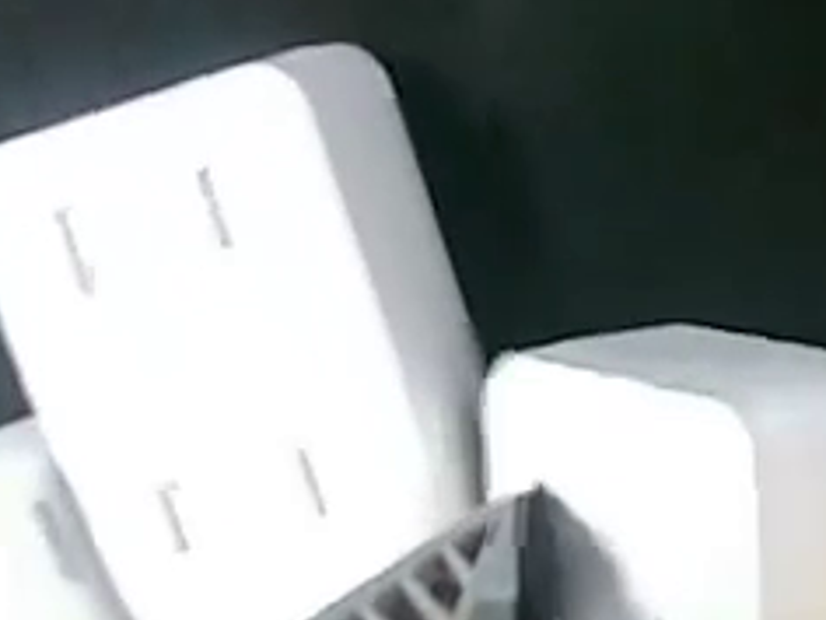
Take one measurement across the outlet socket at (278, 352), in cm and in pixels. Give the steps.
Physical span: about 3.4 cm
Opposite edges: (50, 434), (455, 289)
Span in pixels = sqrt((455 - 50)^2 + (434 - 289)^2) = 430 px
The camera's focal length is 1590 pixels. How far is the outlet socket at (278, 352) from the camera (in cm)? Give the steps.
Distance = focal length * physical span / span in pixels = 1590 * 3.4 / 430 = 12.6 cm
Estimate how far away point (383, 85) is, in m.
0.13
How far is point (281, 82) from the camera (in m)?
0.12
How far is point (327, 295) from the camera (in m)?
0.12
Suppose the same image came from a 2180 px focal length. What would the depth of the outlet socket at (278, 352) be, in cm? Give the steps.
Distance = focal length * physical span / span in pixels = 2180 * 3.4 / 430 = 17.2 cm
